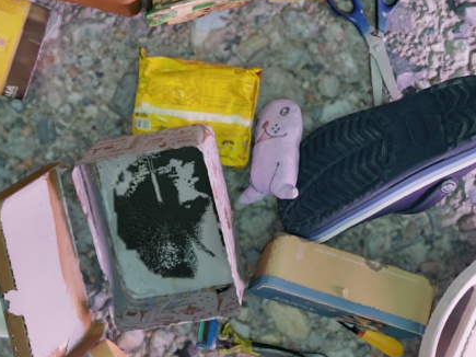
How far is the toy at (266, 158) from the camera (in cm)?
98.7
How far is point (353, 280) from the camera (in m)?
0.950
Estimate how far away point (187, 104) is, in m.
0.974
